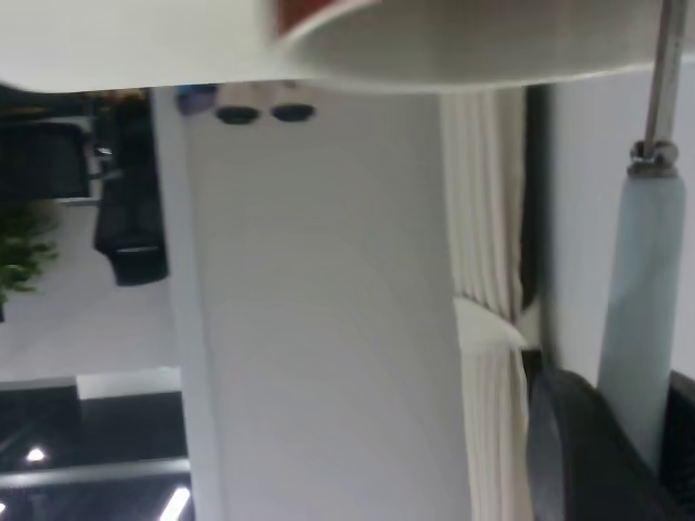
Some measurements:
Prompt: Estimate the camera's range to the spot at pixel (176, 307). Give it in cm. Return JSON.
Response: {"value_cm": 138.2}

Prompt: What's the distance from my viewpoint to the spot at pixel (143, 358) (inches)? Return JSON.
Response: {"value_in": 158.4}

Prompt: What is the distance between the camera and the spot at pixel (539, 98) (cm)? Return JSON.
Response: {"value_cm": 112.8}

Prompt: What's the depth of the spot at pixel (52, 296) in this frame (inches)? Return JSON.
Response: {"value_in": 159.2}

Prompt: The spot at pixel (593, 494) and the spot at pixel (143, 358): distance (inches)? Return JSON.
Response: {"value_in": 164.5}

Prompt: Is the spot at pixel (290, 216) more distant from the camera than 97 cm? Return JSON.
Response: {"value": true}

